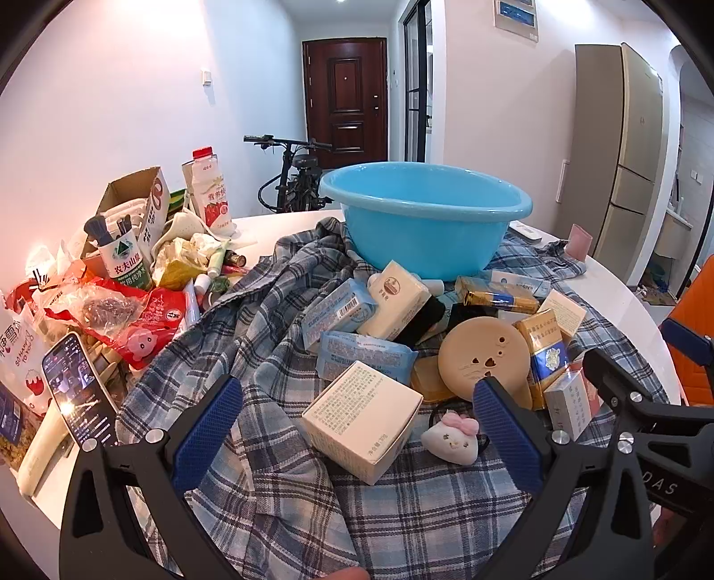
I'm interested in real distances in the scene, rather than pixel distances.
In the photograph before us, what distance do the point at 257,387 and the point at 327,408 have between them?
74mm

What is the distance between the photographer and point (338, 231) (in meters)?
0.409

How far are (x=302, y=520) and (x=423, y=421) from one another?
0.415 feet

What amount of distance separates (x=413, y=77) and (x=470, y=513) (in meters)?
3.068

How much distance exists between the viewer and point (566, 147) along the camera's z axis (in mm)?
1235

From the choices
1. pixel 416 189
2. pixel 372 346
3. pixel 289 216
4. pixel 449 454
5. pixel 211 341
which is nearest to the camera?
pixel 449 454

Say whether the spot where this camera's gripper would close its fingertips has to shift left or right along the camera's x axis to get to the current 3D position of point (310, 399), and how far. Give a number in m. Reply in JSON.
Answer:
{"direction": "left", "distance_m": 0.039}

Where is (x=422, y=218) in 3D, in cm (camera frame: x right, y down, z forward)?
(6.4, -7.6, 24.8)

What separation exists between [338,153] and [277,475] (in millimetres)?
4177

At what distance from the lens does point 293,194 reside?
1.538 m

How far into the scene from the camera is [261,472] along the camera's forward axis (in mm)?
160

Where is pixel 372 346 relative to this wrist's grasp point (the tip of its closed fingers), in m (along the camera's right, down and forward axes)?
(0.015, 0.005, 0.095)

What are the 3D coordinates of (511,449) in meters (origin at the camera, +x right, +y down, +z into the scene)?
(0.051, 0.049, 0.069)

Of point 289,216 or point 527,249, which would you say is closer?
point 527,249

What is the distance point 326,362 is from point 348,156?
4.078 metres

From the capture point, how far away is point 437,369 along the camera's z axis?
0.755ft

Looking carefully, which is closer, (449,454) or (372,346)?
(449,454)

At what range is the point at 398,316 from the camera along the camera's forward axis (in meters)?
0.238

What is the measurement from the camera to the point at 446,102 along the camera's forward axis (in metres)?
1.190

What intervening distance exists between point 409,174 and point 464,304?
0.321 m

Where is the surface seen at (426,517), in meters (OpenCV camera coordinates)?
(0.050, 0.154, 0.143)

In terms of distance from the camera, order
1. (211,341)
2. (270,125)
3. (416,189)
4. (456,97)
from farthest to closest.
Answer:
(270,125) > (456,97) > (416,189) > (211,341)

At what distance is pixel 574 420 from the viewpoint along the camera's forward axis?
0.158 metres

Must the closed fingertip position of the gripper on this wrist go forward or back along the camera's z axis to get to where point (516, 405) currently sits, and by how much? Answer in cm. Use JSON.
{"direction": "back", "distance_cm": 5.1}

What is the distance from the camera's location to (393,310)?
0.791 feet

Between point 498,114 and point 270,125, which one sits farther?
point 270,125

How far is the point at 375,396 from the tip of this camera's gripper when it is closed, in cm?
4.8
